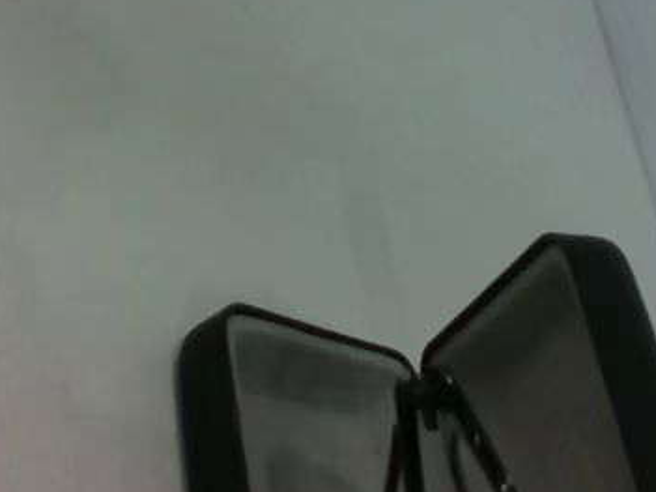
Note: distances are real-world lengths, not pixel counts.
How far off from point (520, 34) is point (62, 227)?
293mm

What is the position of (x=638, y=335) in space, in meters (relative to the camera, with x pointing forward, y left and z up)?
(0.218, -0.059, -0.017)

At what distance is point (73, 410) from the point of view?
0.204 m

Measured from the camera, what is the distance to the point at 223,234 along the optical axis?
0.847ft

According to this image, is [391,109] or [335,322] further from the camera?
[391,109]

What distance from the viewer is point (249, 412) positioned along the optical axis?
8.84 inches

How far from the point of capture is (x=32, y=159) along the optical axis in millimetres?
221

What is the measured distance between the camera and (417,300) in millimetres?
314

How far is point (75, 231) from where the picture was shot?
0.222 metres

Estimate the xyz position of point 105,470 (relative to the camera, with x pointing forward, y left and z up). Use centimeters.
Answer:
(20.5, 4.0, -4.0)

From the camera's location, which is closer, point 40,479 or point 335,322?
point 40,479

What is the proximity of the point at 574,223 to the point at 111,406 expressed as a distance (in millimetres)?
256

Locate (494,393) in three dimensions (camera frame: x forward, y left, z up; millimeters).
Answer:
(241, -35, -31)

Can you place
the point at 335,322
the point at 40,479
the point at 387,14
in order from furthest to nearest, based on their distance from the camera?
the point at 387,14, the point at 335,322, the point at 40,479

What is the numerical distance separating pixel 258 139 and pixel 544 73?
21.9 centimetres

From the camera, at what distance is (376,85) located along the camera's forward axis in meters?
0.348

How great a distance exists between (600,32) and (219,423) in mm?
379

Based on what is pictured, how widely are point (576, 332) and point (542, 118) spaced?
242mm

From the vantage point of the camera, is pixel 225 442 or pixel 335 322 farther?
pixel 335 322

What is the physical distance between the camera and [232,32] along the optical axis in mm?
296

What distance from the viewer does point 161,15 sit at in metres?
0.274

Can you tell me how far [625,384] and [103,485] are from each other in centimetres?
9.6

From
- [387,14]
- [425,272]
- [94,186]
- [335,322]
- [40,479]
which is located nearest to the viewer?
[40,479]
